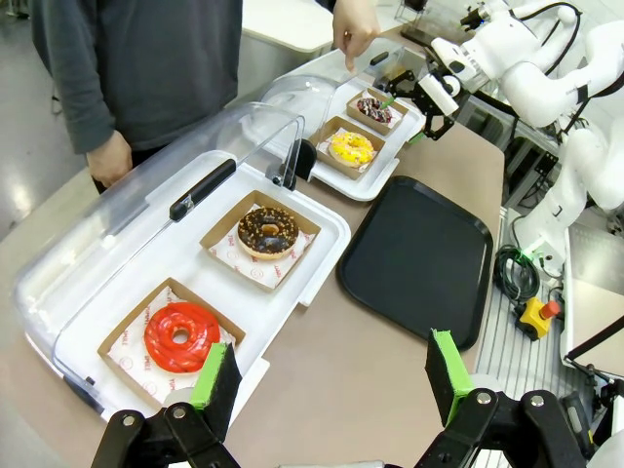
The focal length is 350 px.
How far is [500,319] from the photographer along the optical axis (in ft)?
2.47

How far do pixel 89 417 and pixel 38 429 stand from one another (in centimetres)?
7.9

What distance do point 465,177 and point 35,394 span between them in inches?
37.63

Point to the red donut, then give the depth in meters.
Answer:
(179, 336), 0.406 meters

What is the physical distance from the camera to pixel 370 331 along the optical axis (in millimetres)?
503

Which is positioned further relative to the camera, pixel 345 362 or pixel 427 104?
pixel 427 104

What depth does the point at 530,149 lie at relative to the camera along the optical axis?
1.78 metres

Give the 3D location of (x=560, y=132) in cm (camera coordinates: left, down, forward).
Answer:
(-126.5, -54.6, 143.0)

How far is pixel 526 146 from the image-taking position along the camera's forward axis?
178.7 centimetres

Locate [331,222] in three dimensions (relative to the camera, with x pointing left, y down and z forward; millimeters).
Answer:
(-34, -27, 586)

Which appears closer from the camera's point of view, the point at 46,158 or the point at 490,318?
the point at 490,318

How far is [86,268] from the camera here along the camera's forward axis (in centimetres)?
42.8

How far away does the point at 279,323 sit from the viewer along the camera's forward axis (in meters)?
0.46

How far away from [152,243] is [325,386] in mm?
324

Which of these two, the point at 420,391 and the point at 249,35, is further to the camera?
the point at 249,35

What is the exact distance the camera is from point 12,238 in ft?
3.99

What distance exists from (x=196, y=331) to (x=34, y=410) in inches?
9.98

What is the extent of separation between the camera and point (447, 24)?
141.4 centimetres
